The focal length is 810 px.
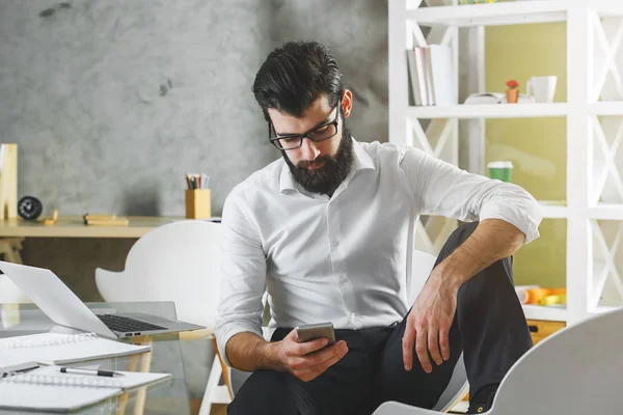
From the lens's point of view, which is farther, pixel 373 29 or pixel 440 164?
pixel 373 29

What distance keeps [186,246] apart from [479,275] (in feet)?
4.47

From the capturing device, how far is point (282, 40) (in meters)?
3.74

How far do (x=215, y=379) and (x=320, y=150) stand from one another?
5.34 ft

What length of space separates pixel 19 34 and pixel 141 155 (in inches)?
34.5

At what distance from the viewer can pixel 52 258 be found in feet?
13.2

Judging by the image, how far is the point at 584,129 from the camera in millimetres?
2990

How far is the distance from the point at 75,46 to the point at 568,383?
3444 millimetres

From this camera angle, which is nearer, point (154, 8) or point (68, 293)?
point (68, 293)

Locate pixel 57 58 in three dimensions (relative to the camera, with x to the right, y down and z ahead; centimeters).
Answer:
(-125, -74, 399)

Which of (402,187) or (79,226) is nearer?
(402,187)

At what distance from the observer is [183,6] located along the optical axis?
3.85 metres

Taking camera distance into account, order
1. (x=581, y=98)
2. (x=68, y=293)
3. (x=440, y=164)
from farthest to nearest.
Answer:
1. (x=581, y=98)
2. (x=440, y=164)
3. (x=68, y=293)

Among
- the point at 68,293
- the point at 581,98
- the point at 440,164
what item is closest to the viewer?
the point at 68,293

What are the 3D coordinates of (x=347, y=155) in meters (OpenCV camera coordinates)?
(0.09, -0.14, 2.09)

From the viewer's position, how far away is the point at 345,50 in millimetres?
3650

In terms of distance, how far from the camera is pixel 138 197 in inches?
155

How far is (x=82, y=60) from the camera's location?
3965 millimetres

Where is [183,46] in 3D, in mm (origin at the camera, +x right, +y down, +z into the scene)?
(-613, -772, 3861)

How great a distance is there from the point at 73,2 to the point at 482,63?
78.7 inches

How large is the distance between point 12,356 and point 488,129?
2625 mm

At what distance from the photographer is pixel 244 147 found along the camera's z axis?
382 cm

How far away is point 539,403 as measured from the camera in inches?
41.1
